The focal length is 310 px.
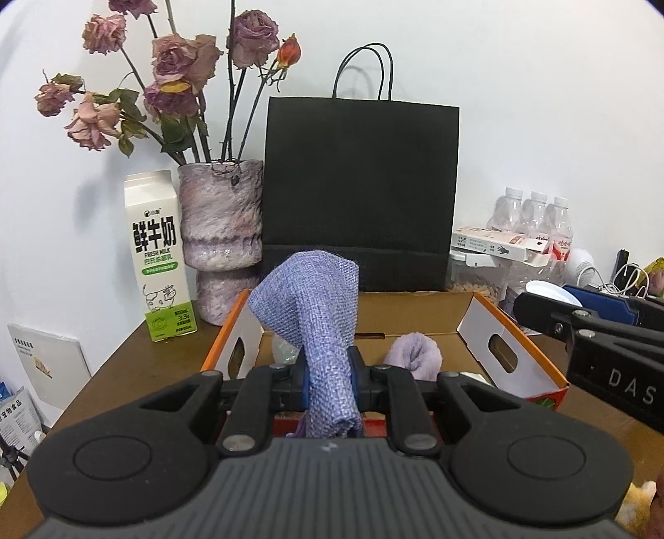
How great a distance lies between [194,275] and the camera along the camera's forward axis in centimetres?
45.1

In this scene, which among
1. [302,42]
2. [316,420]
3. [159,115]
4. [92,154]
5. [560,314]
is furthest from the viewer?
[92,154]

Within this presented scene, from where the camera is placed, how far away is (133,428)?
54 millimetres

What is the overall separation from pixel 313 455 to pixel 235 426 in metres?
0.02

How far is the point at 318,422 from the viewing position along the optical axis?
9.7 centimetres

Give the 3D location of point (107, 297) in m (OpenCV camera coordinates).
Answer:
(-0.494, 0.045, 0.556)

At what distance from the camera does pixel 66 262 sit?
1.729ft

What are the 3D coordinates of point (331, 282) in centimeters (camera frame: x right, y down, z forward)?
(0.0, 0.3, 18.2)

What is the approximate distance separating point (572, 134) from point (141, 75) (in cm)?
85.0

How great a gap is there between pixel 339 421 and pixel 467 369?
323 mm

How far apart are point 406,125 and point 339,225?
158 millimetres

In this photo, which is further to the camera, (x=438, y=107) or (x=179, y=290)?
(x=179, y=290)

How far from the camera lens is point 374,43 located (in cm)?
39.5

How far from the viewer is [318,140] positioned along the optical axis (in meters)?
0.37

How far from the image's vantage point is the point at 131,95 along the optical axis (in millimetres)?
307

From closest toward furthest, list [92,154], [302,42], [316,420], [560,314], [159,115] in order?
[316,420], [560,314], [159,115], [302,42], [92,154]

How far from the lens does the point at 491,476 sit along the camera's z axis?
4.4cm

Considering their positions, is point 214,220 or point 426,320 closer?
point 214,220

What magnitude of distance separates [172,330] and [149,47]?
518 mm

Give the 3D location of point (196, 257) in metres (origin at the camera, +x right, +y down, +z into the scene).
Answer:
(-0.183, -0.026, 0.393)

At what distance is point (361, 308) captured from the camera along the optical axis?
0.42 meters

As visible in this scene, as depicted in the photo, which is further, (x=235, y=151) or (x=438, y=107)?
(x=235, y=151)

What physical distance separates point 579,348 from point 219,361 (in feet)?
0.89
